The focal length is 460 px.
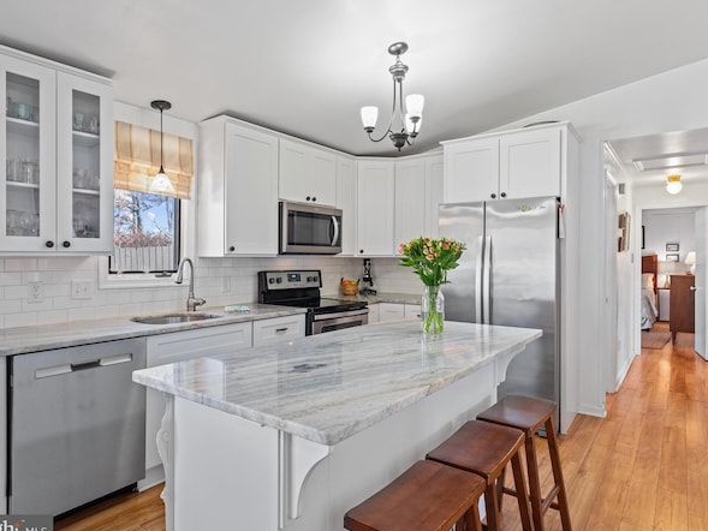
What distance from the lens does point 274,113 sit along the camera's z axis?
140 inches

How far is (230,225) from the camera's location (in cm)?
338

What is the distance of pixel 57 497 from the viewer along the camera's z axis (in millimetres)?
2179

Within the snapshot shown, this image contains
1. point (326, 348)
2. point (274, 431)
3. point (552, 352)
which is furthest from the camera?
point (552, 352)

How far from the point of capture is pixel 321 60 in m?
2.87

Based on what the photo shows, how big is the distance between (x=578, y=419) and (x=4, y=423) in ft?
13.0

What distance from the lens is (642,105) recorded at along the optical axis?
3797mm

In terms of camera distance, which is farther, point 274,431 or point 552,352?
point 552,352

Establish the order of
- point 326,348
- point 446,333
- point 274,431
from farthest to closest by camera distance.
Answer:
point 446,333 → point 326,348 → point 274,431

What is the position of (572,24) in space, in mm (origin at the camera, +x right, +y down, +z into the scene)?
(1345, -1484, 2807)

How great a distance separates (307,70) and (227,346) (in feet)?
6.22

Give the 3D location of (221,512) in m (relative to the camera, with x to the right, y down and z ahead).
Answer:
(-0.41, 0.77, 1.43)

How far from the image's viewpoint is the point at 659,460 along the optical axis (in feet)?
10.2

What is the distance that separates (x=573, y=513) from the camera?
8.10ft

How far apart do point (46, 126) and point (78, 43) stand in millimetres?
469

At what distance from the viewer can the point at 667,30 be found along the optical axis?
3025 mm

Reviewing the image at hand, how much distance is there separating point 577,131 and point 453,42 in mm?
1797

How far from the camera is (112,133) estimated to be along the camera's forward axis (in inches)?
105

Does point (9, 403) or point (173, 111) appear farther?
point (173, 111)

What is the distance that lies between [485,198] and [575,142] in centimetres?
89

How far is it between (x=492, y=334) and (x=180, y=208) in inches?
97.5

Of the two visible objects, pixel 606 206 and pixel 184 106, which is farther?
pixel 606 206

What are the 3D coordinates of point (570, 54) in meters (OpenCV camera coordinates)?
(1.51, -1.48, 3.19)
